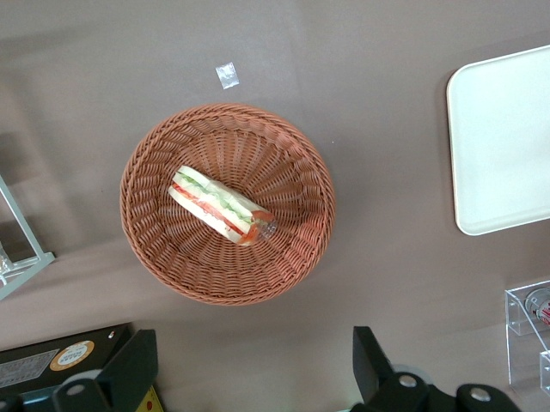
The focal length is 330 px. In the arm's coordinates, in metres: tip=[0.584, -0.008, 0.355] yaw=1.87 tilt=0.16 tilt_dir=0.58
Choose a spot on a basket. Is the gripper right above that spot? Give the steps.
Basket: pixel (302, 245)
Spot straight below the gripper: (257, 173)
Gap right in the picture ≈ 0.066 m
Gap up in the picture ≈ -0.107 m
Picture right, in the arm's axes = (cos(yaw), sin(yaw)) = (cos(1.87), sin(1.87)) = (-0.295, 0.956)
Picture up, in the arm's axes = (-sin(yaw), cos(yaw)) = (-0.956, -0.295)
Move = gap right · picture right + gap up · picture up = 0.066 · (-0.295, 0.956) + (-0.107) · (-0.956, -0.295) = (0.083, 0.095) m
Goal = tip + move = (0.584, -0.008) + (0.083, 0.095) = (0.667, 0.087) m
Length of the move = √(0.083² + 0.095²) = 0.126 m
Lined up (within 0.02 m)? 0.126 ≥ 0.02, so no
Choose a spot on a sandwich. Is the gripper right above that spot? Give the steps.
Sandwich: pixel (219, 205)
Spot straight below the gripper: (257, 173)
Gap right in the picture ≈ -0.046 m
Gap up in the picture ≈ -0.019 m
Picture right, in the arm's axes = (cos(yaw), sin(yaw)) = (cos(1.87), sin(1.87)) = (-0.295, 0.956)
Picture up, in the arm's axes = (-sin(yaw), cos(yaw)) = (-0.956, -0.295)
Move = gap right · picture right + gap up · picture up = -0.046 · (-0.295, 0.956) + (-0.019) · (-0.956, -0.295) = (0.032, -0.038) m
Goal = tip + move = (0.584, -0.008) + (0.032, -0.038) = (0.616, -0.046) m
Length of the move = √(0.032² + (-0.038)²) = 0.050 m
Lined up (within 0.02 m)? 0.050 ≥ 0.02, so no
